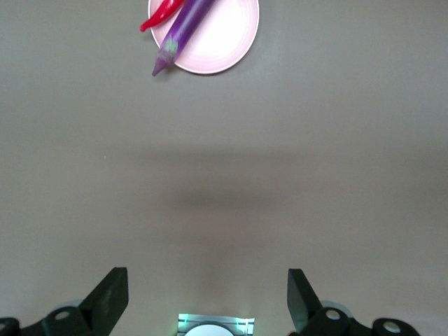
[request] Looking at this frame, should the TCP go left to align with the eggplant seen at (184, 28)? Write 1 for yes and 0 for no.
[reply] 1
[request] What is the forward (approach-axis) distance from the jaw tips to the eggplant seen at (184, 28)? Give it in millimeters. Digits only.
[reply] 320
